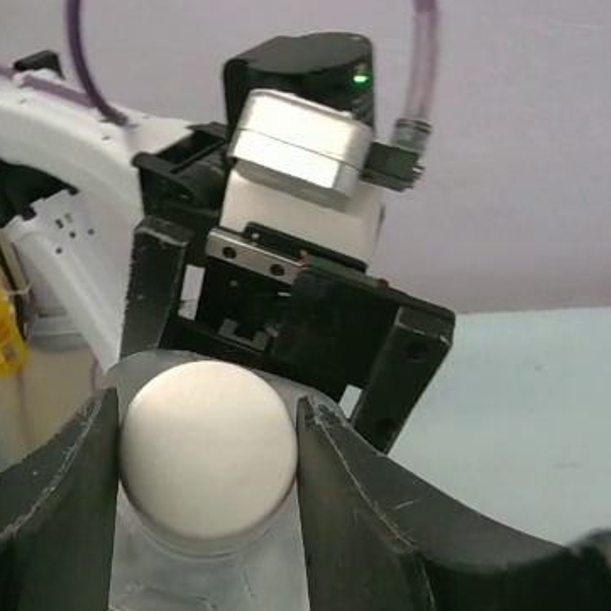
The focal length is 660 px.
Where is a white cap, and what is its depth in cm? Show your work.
Pixel: (207, 437)
Opposite edges: (209, 361), (209, 549)
Span in pixels = 549 − 361 = 188 px
Physical span ≈ 3.9 cm
Distance from the camera = focal length × physical span / span in pixels = 660 × 3.9 / 188 = 13.7 cm
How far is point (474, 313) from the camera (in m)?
0.852
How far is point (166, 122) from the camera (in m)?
0.415
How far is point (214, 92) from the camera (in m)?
0.746
